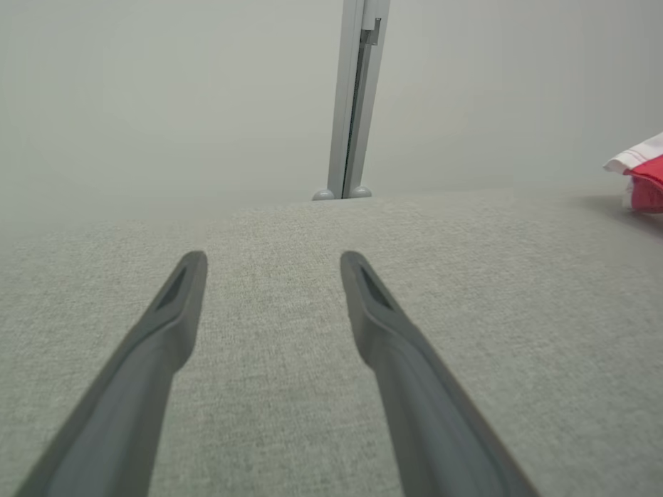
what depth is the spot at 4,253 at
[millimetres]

about 205 mm

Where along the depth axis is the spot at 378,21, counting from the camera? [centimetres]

about 49.6 cm

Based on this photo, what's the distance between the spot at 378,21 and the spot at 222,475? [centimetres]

about 56.5 cm

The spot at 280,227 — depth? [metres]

about 0.259 m

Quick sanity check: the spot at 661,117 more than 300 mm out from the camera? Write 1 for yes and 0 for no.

1

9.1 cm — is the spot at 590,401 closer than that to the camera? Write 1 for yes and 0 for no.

0

